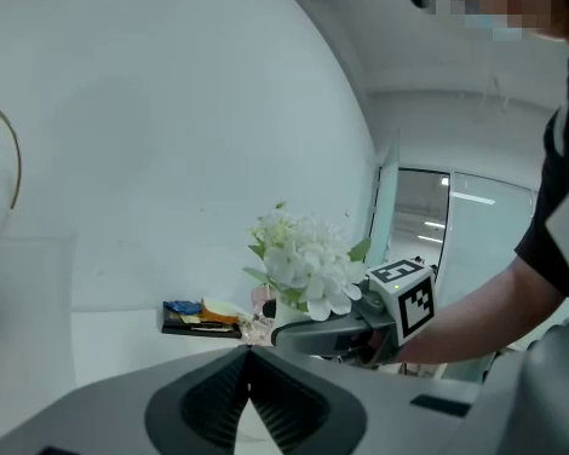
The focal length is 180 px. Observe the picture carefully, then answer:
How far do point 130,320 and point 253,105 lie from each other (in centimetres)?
77.9

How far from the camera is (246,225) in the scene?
0.657 metres

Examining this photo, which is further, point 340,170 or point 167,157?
point 340,170

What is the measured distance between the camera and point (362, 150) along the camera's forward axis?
1745mm

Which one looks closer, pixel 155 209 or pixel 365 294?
pixel 365 294

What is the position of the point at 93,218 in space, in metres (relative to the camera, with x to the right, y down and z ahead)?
(-0.408, -0.037, 0.270)

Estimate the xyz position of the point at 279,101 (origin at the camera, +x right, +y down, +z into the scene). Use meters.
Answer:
(-0.004, -0.534, 0.716)

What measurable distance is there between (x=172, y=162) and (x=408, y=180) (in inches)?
111.17

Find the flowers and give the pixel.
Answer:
(305, 265)

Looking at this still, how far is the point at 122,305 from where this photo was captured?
326mm

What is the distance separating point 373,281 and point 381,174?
7.984 ft

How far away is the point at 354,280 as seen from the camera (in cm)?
15.2

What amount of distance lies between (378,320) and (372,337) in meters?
0.027

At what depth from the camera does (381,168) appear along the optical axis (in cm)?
229.4

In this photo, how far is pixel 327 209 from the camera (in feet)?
3.978

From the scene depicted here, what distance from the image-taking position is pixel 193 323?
1.173 feet

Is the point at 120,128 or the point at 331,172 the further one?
the point at 331,172

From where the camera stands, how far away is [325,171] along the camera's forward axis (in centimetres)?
111.7
